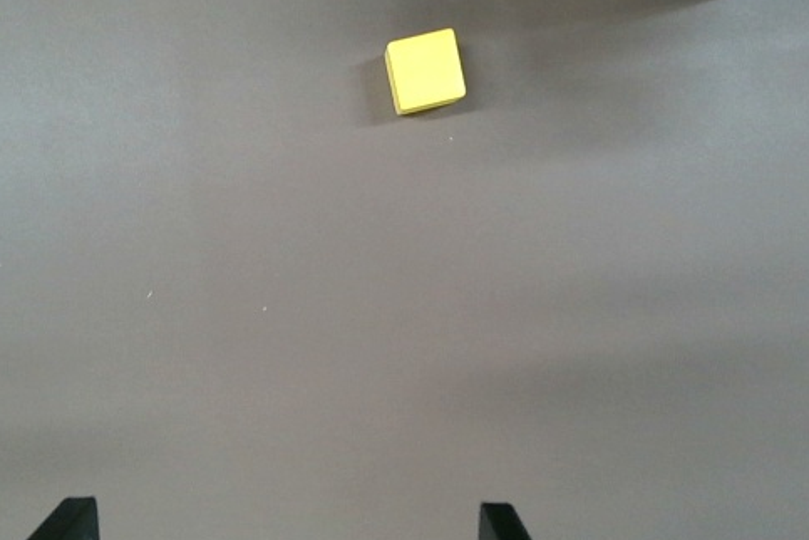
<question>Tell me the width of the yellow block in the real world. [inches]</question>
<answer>2.0</answer>
